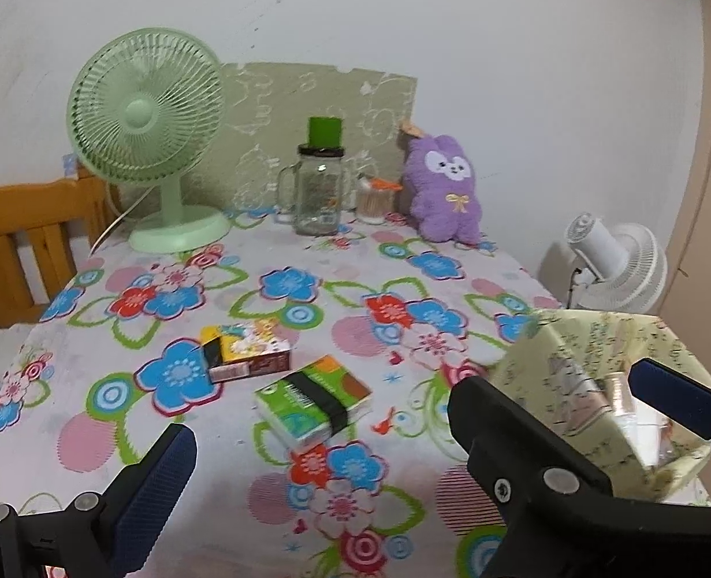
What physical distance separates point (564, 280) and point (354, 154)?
71.4cm

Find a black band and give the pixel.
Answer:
(331,400)

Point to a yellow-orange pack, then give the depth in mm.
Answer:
(247, 351), 277 mm

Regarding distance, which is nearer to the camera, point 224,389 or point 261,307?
point 224,389

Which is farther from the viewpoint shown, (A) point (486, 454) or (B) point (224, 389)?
(B) point (224, 389)

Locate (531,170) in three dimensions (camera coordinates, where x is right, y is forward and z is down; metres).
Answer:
(0.414, 0.733, -0.287)

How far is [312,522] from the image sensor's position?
0.597 ft

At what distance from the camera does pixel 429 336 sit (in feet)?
1.193

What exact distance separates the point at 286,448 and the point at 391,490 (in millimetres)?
79

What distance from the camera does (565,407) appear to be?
18.6cm

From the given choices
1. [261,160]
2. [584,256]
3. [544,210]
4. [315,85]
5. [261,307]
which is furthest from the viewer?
[544,210]

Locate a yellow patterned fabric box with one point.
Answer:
(602,386)

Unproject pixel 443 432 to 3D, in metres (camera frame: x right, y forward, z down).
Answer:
(0.070, 0.256, 0.110)

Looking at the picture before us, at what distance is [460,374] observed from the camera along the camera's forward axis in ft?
1.040

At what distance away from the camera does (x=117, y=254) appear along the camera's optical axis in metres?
0.458

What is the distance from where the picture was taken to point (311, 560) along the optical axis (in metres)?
0.159

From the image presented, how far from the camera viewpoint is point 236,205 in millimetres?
645

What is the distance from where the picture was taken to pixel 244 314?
0.362m

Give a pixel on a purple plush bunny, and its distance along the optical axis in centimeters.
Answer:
[443, 189], 58.5 centimeters

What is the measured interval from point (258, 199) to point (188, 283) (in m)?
0.298

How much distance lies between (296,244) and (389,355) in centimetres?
26.2

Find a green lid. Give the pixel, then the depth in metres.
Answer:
[325, 133], 0.495 metres

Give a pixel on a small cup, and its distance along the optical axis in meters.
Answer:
(371, 201), 0.618 meters
